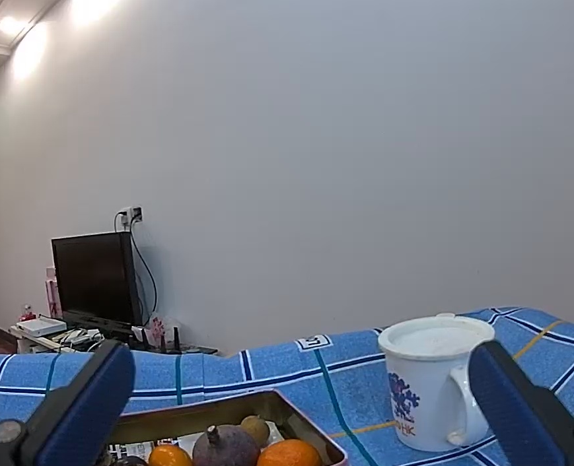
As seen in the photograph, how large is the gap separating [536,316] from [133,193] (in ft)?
6.05

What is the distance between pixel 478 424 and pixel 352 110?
1164 millimetres

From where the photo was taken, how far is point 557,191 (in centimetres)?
94.9

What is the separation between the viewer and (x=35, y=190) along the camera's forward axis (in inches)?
100.34

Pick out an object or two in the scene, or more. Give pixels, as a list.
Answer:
- small brownish fruit (254, 429)

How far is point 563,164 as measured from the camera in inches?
36.66

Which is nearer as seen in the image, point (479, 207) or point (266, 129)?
point (479, 207)

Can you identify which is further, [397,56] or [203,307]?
[203,307]

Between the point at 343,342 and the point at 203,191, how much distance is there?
4.279 ft

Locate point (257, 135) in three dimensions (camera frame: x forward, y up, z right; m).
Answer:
(1.484, 0.363, -0.110)

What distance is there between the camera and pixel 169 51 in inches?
67.71

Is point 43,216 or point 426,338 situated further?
point 43,216

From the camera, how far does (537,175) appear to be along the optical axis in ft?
3.21

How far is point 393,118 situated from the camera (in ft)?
3.96

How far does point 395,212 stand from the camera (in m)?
1.23

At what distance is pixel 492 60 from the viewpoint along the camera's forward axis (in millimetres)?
1008

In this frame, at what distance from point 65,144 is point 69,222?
508 millimetres

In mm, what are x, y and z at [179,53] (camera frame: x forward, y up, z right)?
(1680, 820, -494)
